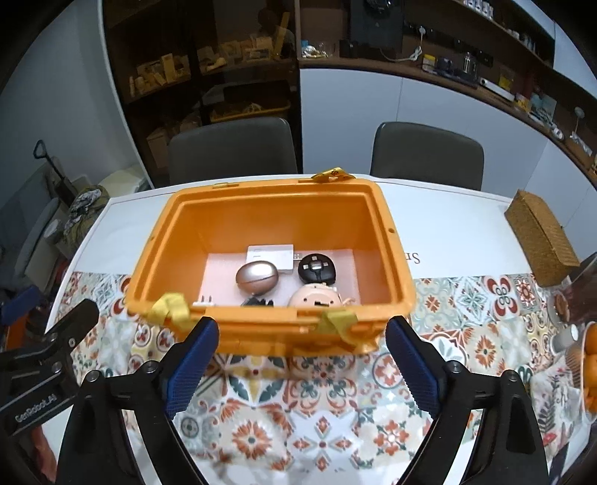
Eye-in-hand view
[INFO] black round case in view: yes
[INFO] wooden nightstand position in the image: not in this picture
[INFO] pixel of the patterned cloth: 261,429
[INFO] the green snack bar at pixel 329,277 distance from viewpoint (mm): not in the image
